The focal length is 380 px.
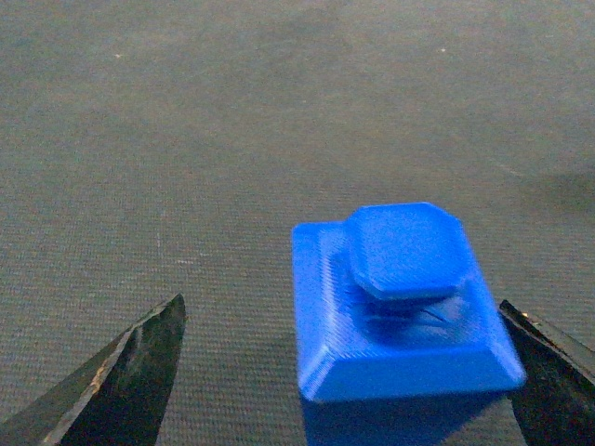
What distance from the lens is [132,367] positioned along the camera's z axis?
78 mm

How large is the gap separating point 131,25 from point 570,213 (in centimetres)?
40.3

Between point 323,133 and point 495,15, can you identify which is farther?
point 495,15

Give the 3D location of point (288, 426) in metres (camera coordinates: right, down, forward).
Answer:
(-0.006, 0.068, 0.132)

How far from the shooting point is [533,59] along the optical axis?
0.316 m

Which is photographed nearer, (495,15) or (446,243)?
(446,243)

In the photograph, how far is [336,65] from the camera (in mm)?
312

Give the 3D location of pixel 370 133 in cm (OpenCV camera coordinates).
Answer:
(4.3, -6.5, 24.7)

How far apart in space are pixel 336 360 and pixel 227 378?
9.2cm

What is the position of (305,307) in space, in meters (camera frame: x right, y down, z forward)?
(0.000, 0.015, 0.073)

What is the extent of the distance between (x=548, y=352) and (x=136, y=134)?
25.3 cm

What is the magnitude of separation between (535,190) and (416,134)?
3.07 inches

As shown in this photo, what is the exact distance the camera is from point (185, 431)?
0.132 m

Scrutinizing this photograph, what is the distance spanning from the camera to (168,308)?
3.74 inches

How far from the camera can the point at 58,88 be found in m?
0.291

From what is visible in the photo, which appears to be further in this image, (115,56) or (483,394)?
(115,56)

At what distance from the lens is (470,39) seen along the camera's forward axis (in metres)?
0.344

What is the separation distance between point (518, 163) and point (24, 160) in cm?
30.1

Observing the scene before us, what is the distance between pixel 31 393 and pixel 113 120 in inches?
7.30

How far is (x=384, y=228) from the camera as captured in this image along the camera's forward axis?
71 mm

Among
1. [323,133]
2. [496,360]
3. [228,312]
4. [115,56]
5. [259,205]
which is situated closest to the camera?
[496,360]

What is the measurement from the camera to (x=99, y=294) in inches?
6.68

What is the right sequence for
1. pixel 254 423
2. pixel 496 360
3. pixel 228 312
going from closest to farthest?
pixel 496 360 → pixel 254 423 → pixel 228 312
